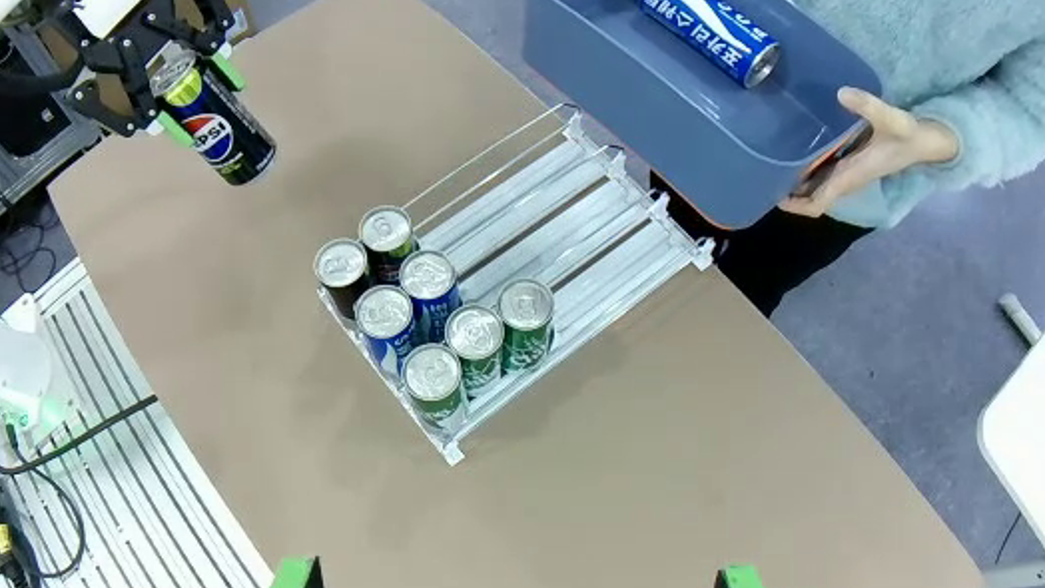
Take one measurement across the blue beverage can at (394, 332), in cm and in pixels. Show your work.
Real size ≈ 4.7 cm
Endpoints: (361, 332), (413, 332)
Apparent size = 413 - 361 = 52 px
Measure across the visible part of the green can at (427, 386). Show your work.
Real size ≈ 4.8 cm
Endpoints: (405, 386), (461, 386)
Apparent size = 461 - 405 = 56 px
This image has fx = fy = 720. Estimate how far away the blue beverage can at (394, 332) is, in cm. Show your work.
Distance = focal length * real size / apparent size = 720 * 4.7 / 52 = 65.1 cm
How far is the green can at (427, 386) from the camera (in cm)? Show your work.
Distance = focal length * real size / apparent size = 720 * 4.8 / 56 = 61.7 cm
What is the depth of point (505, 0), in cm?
204.6
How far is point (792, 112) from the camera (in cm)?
60.4
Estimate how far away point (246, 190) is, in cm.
84.2
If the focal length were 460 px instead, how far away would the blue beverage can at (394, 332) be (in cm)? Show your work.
Distance = focal length * real size / apparent size = 460 * 4.7 / 52 = 41.6 cm
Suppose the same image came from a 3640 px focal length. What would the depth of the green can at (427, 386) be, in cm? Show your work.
Distance = focal length * real size / apparent size = 3640 * 4.8 / 56 = 312.0 cm
